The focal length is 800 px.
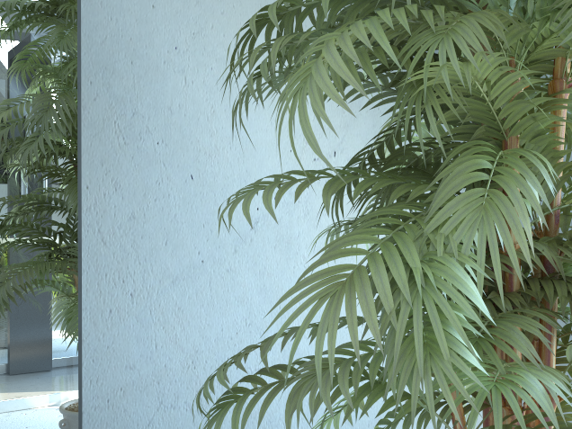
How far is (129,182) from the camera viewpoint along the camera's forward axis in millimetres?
2039

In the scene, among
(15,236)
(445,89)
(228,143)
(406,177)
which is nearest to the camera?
(445,89)

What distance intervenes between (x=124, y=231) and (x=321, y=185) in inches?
23.7

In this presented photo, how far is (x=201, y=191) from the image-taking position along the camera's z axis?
214 centimetres

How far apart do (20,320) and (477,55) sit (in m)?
1.36

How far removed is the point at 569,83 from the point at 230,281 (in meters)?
1.20

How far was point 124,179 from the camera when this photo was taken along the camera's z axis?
2.03 metres

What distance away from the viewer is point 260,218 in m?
2.23

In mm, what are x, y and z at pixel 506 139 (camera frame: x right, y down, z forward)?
(330, -112, 1171)

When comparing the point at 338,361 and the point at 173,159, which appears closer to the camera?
the point at 338,361

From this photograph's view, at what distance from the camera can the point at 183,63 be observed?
211 centimetres

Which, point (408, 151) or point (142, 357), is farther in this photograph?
point (142, 357)

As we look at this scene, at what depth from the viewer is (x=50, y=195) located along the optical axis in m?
1.96

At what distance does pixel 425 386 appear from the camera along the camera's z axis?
34.2 inches

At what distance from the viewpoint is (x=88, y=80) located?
1.99m

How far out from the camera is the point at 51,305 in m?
1.96

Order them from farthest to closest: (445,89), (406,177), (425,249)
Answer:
(406,177), (445,89), (425,249)

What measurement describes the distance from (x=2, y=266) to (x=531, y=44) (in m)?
1.31

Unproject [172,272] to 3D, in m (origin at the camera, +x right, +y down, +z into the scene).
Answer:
(-0.29, 0.15, 2.10)

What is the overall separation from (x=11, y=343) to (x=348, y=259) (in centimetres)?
96

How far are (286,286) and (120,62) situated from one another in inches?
29.9

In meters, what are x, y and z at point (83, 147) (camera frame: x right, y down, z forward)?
(-0.49, -0.16, 1.98)

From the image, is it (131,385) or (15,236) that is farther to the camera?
(131,385)
